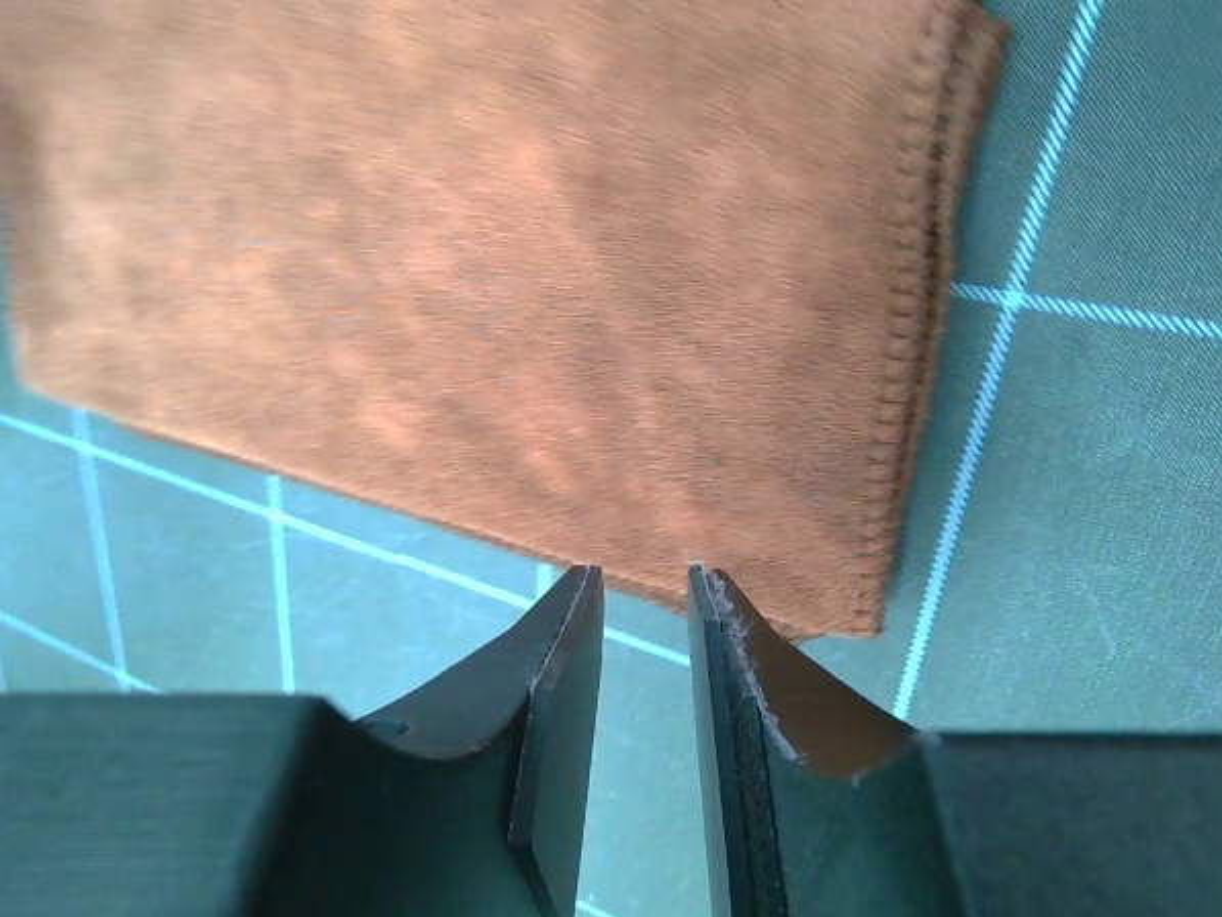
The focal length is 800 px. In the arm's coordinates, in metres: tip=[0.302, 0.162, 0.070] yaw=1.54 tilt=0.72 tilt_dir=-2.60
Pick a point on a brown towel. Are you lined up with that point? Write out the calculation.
Brown towel: pixel (565, 281)
Spot straight below the gripper: (728, 518)
Error right in the picture ≈ -0.041 m
Error up in the picture ≈ 0.054 m
Picture right, in the arm's axes = (cos(yaw), sin(yaw)) = (cos(1.54), sin(1.54)) = (0.031, 1.000)
Picture up, in the arm's axes = (-sin(yaw), cos(yaw)) = (-1.000, 0.031)
Move = error right × picture right + error up × picture up = -0.041 × (0.031, 1.000) + 0.054 × (-1.000, 0.031) = (-0.055, -0.039) m
New position = tip + move = (0.302, 0.162) + (-0.055, -0.039) = (0.247, 0.123) m
Distance to move = √((-0.055)² + (-0.039)²) = 0.067 m
Lined up (within 0.02 m)? 0.067 ≥ 0.02, so no
